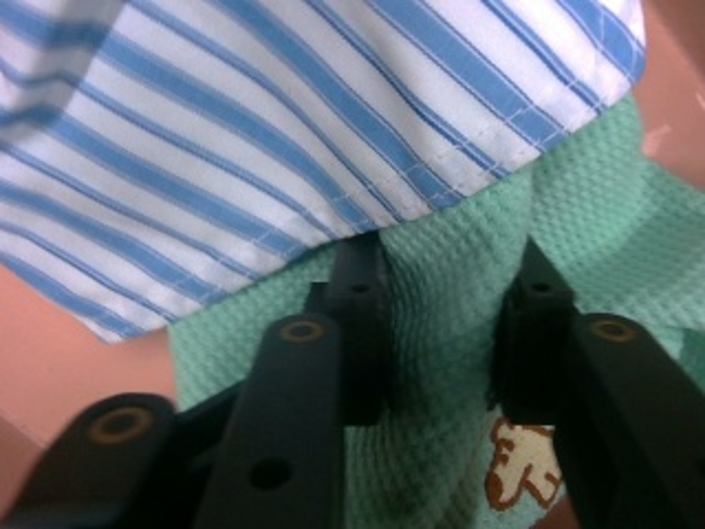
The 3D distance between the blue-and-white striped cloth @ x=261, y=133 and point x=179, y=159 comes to 17 mm.
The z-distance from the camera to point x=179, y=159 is 93 mm.
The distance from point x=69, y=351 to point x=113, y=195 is 49 mm.
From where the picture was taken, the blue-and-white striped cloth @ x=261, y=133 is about 90 mm away.
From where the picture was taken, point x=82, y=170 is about 94 mm away.
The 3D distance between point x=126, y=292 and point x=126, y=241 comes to 11 mm.
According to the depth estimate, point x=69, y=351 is 122 mm from the camera.
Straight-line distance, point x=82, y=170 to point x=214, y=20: 38 mm.
